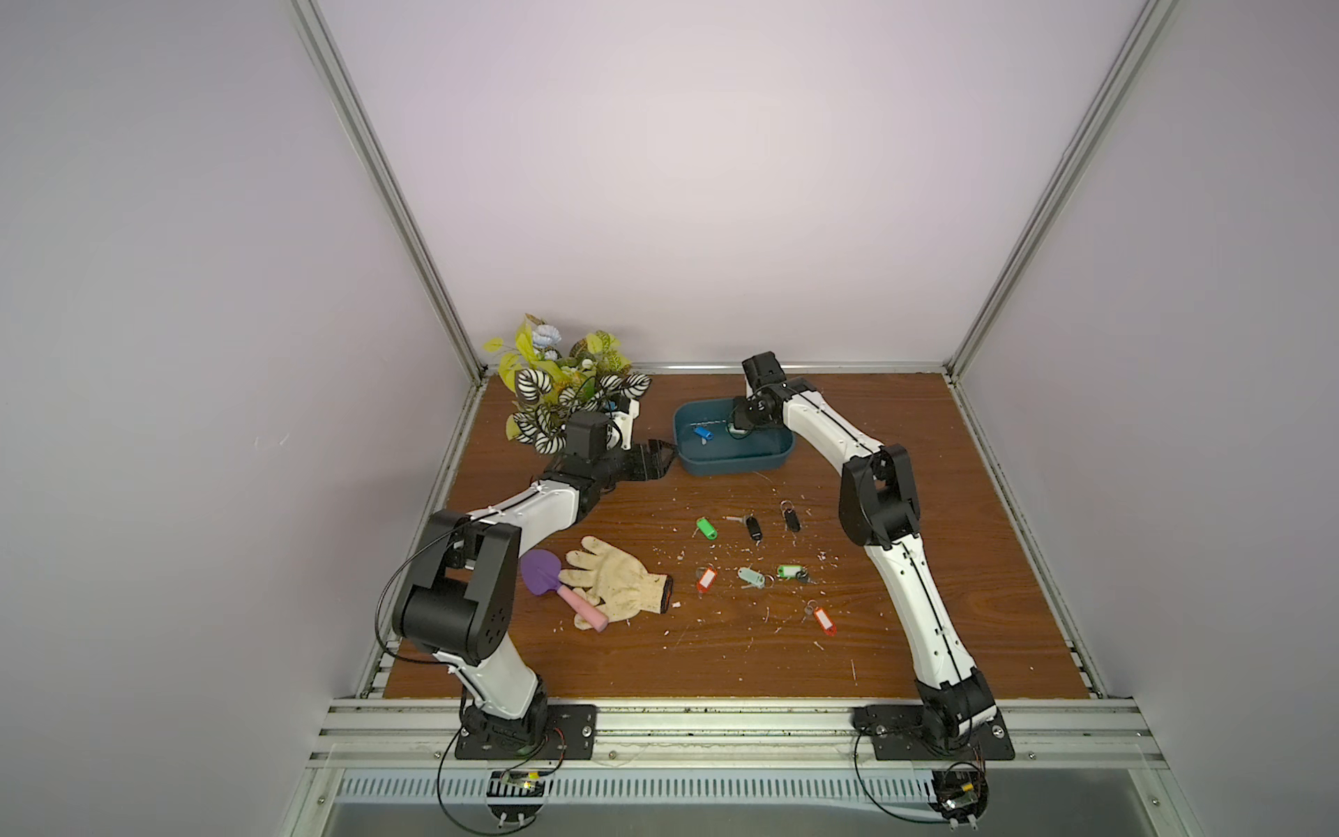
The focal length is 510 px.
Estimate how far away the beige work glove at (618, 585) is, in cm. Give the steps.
Edges: (603, 614), (632, 556)
Actual span ≈ 10.8 cm
Span in pixels = sqrt((632 - 603)^2 + (614 - 556)^2) = 65 px
Distance = focal length * actual span / span in pixels = 510 * 10.8 / 65 = 84.7 cm
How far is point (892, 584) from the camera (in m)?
0.70
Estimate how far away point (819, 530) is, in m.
0.97
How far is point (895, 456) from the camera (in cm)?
68.9
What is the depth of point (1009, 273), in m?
1.03
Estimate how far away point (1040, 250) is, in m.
0.98
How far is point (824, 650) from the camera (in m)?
0.83
